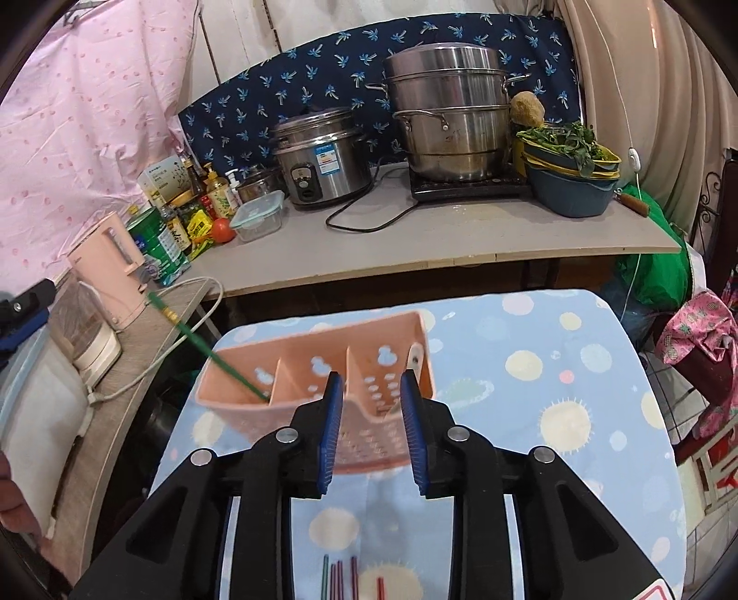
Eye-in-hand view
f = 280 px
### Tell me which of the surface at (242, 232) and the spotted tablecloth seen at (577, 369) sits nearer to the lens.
The closer one is the spotted tablecloth seen at (577, 369).

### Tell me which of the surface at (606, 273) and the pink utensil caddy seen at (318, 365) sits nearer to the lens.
The closer one is the pink utensil caddy seen at (318, 365).

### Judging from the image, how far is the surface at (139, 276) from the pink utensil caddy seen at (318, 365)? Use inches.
About 25.0 in, straight-line.

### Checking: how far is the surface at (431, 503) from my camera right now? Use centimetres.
The depth is 21.7 cm.

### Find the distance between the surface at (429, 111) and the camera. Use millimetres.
It's roughly 461 mm from the lens.

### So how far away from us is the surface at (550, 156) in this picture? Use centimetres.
40.7 cm from the camera.

